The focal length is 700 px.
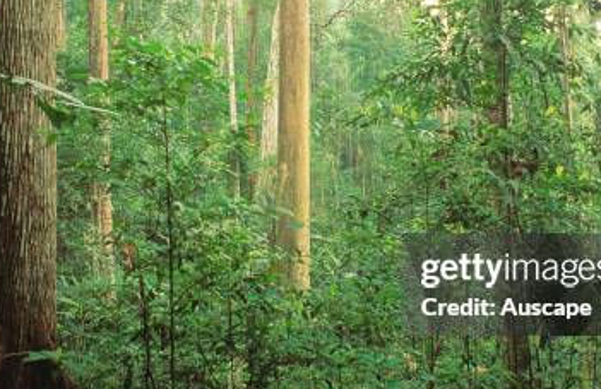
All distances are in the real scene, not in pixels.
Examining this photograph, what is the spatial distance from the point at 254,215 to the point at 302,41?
22.3 feet

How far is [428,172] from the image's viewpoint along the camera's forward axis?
4.15 metres

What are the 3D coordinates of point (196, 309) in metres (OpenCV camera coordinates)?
(-0.66, 0.72, 4.45)

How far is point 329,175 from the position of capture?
28.9 m

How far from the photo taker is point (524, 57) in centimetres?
501

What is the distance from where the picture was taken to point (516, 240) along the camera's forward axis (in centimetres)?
402

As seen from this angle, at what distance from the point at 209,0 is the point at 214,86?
71.7ft

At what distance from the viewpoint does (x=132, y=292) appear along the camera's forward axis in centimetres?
440

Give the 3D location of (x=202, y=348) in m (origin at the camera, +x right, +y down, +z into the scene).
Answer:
(-0.59, 0.92, 4.26)

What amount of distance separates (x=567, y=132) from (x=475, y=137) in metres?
0.63

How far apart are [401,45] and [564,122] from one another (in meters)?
20.6

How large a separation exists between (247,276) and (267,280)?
125 millimetres

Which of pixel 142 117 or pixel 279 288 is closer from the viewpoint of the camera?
pixel 142 117

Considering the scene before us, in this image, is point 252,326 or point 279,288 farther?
point 279,288

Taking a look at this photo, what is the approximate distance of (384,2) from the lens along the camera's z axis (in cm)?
2626

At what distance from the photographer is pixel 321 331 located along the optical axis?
4208 millimetres

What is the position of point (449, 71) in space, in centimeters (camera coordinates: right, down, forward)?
(109, -91, 513)

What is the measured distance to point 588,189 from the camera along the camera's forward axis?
12.8ft

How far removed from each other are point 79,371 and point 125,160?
1.41m

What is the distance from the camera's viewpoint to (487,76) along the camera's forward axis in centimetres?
493
